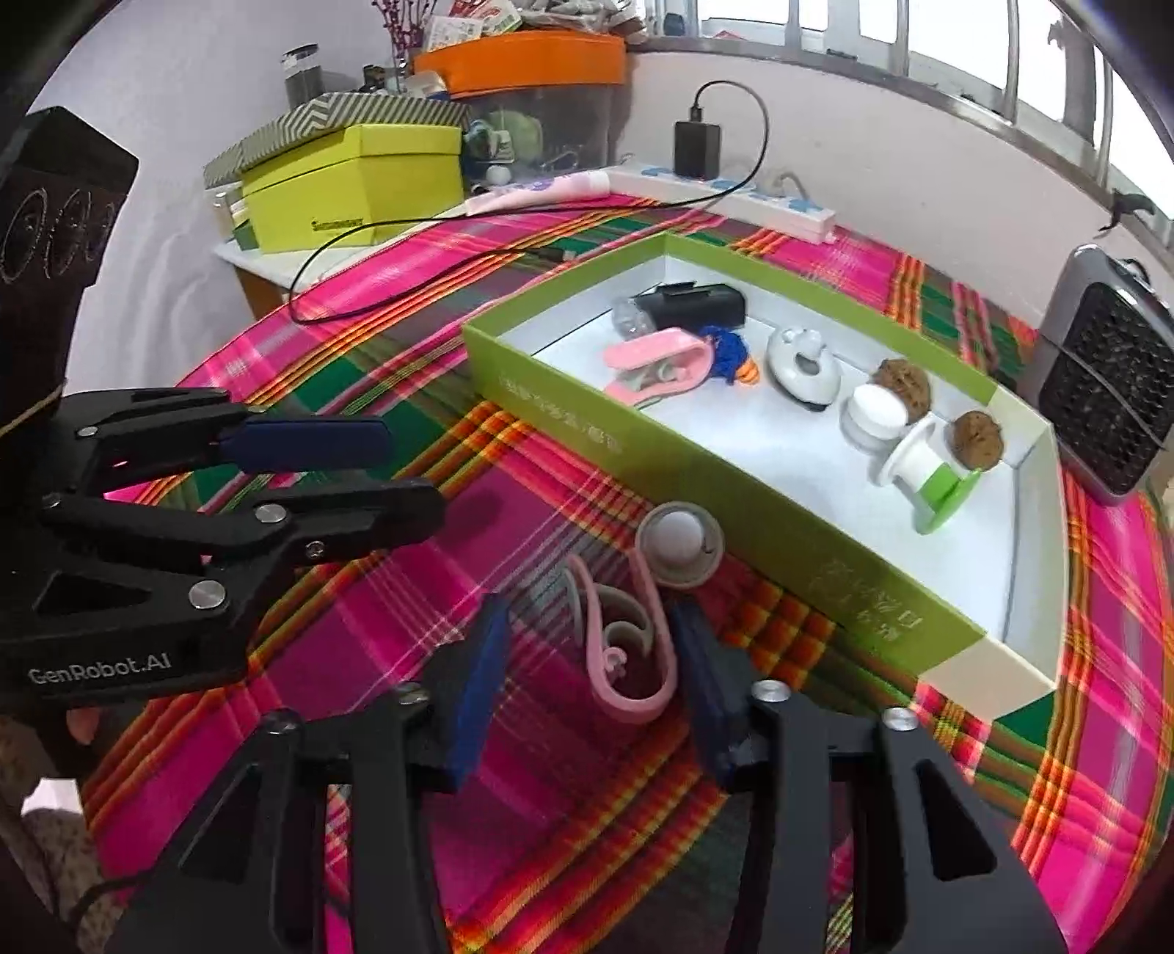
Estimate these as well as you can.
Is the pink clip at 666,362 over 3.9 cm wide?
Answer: Nope
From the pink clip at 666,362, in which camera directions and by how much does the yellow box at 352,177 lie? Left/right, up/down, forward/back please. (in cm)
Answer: 24.4 left, 23.8 up, 13.0 forward
